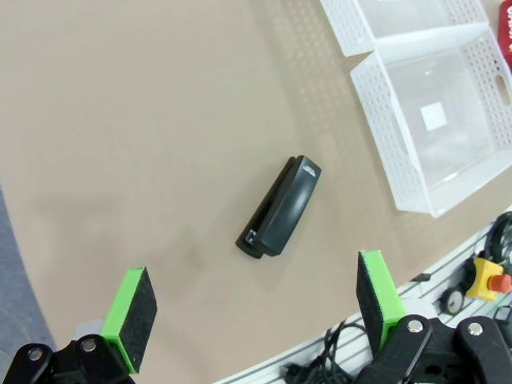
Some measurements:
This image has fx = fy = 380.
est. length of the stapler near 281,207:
12.0 cm
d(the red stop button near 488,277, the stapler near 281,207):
55.5 cm
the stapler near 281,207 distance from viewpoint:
37.8 cm
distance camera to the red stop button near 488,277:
59.9 cm
